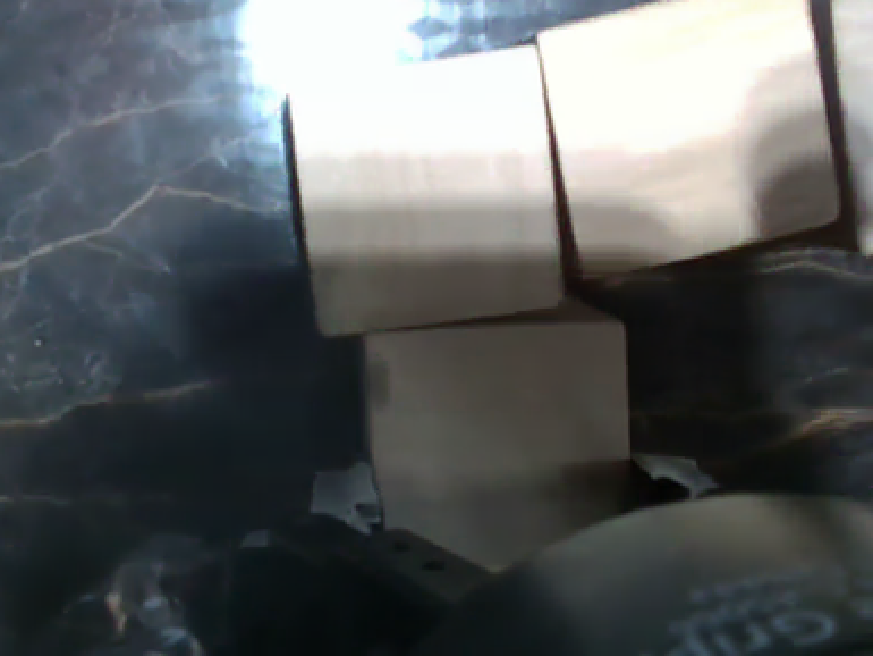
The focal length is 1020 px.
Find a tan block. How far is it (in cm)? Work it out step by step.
Position in the image: (422, 137)
Opposite edges: (410, 67), (444, 321)
Apparent size = √((444 − 410)² + (321 − 67)²) = 256 px
Actual size ≈ 4.9 cm
Distance from the camera = focal length × actual size ÷ apparent size = 1020 × 4.9 ÷ 256 = 19.5 cm
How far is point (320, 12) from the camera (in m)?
0.237
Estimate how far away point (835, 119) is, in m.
0.197
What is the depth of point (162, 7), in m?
0.236
